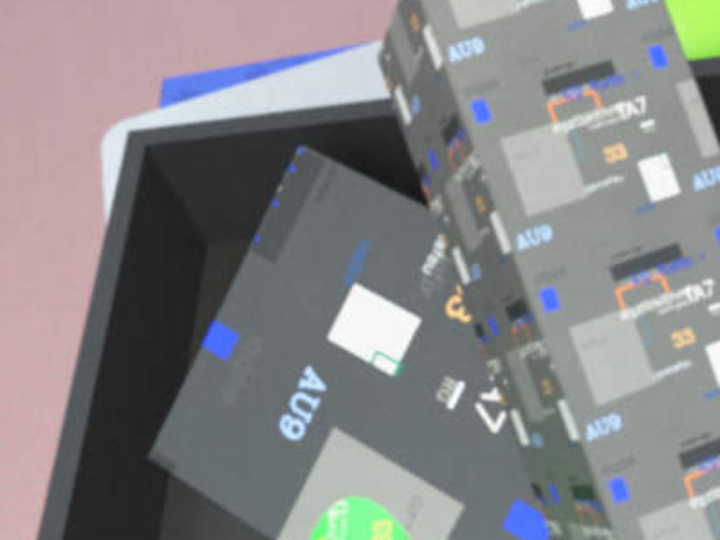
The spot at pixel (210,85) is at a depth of 65 cm.
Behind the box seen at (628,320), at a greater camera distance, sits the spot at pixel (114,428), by 16 cm.
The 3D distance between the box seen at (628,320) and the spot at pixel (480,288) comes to 5 cm.
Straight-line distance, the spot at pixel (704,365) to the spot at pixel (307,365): 16 cm.
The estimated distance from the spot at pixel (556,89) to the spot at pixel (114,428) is 24 cm.
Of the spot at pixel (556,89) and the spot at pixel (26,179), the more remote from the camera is the spot at pixel (26,179).
